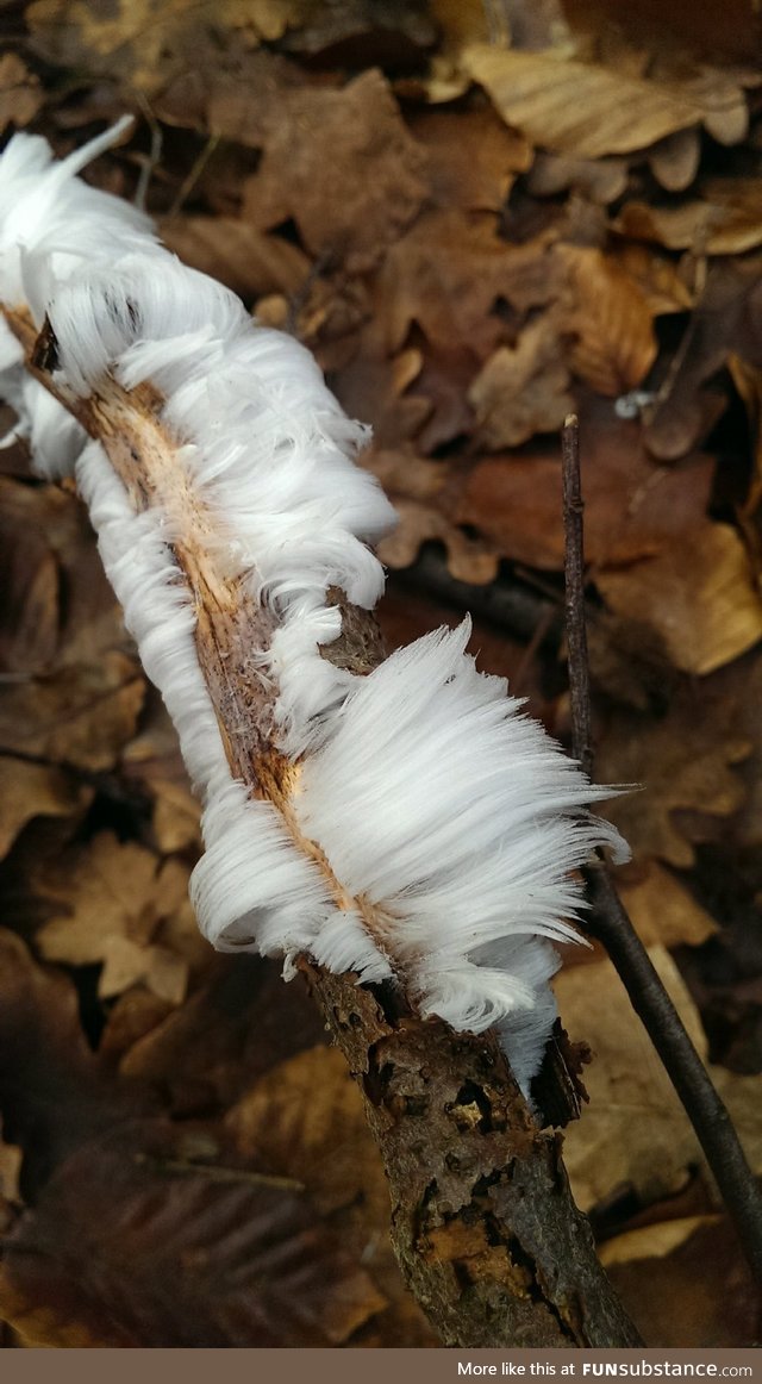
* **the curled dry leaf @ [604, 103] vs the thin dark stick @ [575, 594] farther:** The curled dry leaf.
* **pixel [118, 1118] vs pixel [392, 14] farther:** Pixel [392, 14].
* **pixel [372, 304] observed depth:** 0.409 metres.
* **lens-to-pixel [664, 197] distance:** 0.410 metres.
